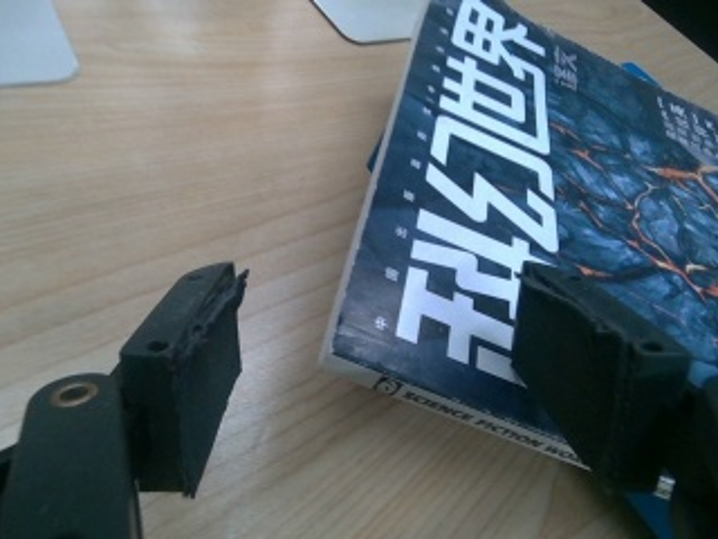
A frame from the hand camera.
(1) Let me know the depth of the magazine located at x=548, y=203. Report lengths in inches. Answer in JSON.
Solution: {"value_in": 6.1}
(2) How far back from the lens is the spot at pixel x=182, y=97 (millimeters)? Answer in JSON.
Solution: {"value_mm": 190}
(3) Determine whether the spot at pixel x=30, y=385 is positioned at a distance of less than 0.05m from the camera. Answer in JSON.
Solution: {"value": false}
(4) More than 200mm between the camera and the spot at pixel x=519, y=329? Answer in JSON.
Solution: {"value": false}
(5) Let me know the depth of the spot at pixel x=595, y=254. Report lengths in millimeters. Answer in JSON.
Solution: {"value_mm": 142}
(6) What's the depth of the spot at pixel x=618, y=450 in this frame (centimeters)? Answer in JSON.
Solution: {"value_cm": 7.3}
